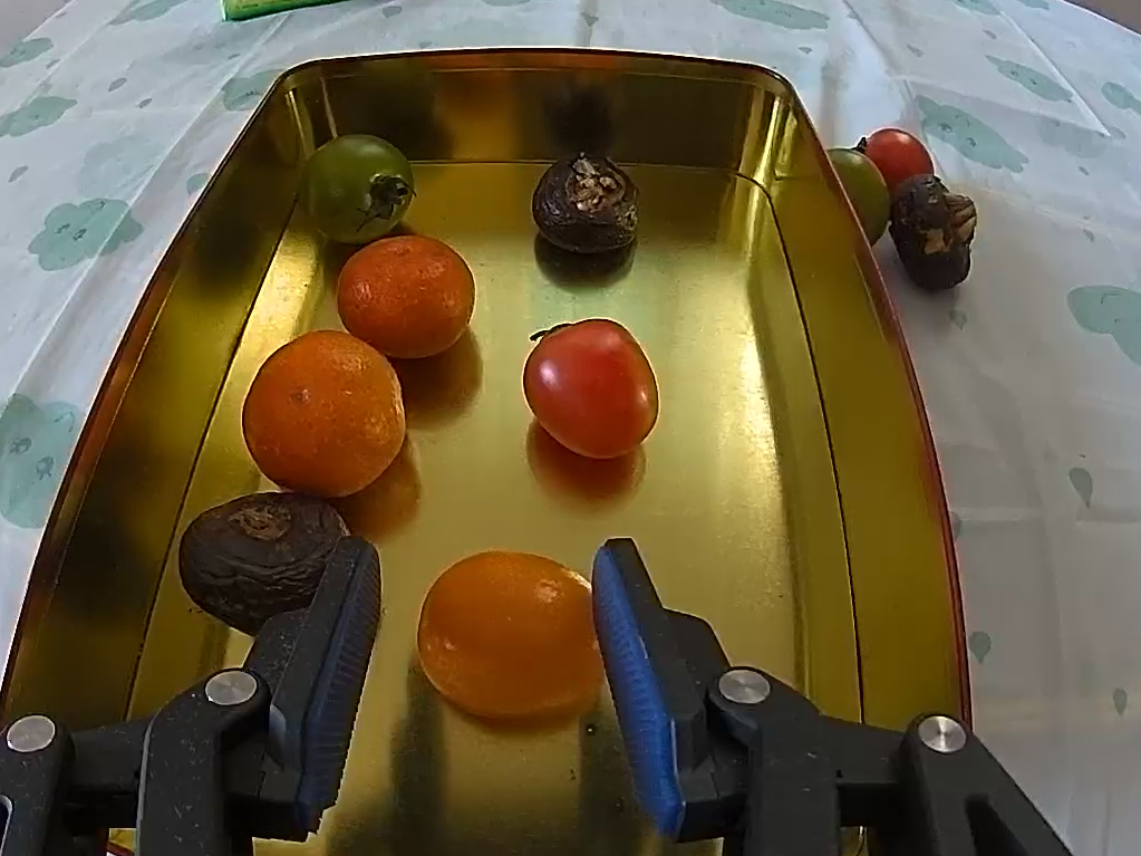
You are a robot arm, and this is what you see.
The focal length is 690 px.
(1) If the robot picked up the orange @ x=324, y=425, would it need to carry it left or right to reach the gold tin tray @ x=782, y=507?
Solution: right
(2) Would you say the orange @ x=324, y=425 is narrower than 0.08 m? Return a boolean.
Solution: true
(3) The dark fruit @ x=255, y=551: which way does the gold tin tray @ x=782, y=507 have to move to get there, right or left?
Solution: left
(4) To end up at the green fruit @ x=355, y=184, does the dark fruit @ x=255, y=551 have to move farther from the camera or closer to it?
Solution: farther
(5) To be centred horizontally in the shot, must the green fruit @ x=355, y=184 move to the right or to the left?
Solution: right
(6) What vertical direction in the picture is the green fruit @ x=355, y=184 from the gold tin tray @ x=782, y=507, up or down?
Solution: up
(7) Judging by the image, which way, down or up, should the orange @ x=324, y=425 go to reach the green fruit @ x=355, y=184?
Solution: up
